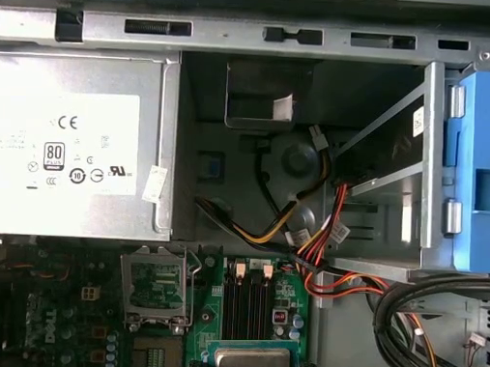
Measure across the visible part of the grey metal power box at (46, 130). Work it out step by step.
Actual size: about 7.9 cm
Endpoints: (43, 234), (49, 50)
Size in pixels = sqrt((49 - 43)^2 + (234 - 50)^2) = 184 px
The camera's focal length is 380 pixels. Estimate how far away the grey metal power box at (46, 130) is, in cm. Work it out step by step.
Depth = focal length * actual size / size in pixels = 380 * 7.9 / 184 = 16.3 cm
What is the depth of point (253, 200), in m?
0.31
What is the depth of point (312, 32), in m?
0.15
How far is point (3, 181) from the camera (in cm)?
16.0
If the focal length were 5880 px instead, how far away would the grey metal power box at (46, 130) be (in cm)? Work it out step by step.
Depth = focal length * actual size / size in pixels = 5880 * 7.9 / 184 = 252.5 cm
